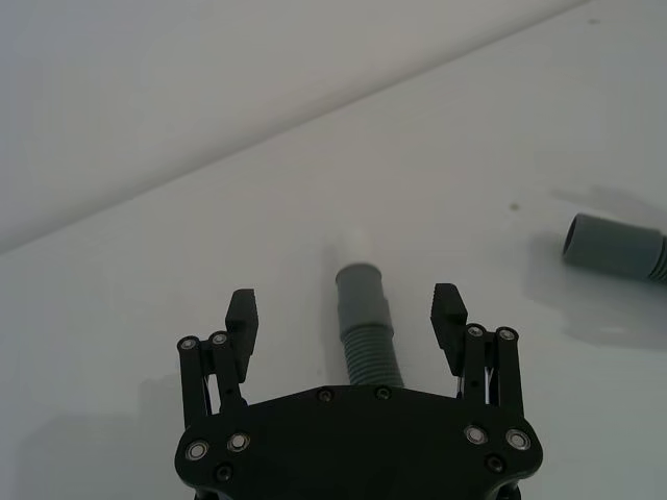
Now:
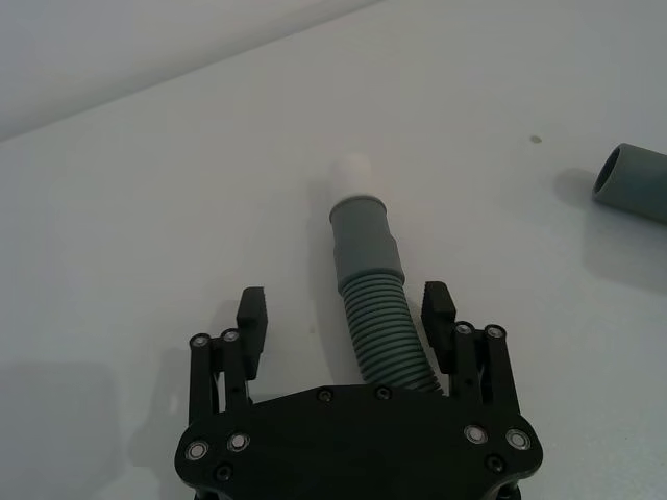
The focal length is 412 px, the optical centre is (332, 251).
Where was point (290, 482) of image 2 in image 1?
on the gripper
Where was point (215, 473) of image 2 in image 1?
on the gripper
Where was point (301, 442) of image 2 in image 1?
on the gripper
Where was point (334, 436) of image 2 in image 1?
on the gripper
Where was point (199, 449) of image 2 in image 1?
on the gripper
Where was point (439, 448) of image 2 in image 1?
on the gripper
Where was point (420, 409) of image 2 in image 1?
on the gripper
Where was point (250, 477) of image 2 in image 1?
on the gripper
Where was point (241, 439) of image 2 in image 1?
on the gripper
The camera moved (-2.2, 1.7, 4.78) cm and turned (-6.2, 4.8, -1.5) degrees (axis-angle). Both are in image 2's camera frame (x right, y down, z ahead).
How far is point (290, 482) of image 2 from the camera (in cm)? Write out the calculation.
Same point in image 1: it moves with the camera, so can't triangulate
Depth: about 9.7 cm
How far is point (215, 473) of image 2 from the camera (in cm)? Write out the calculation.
Same point in image 1: it moves with the camera, so can't triangulate
Depth: about 10.1 cm
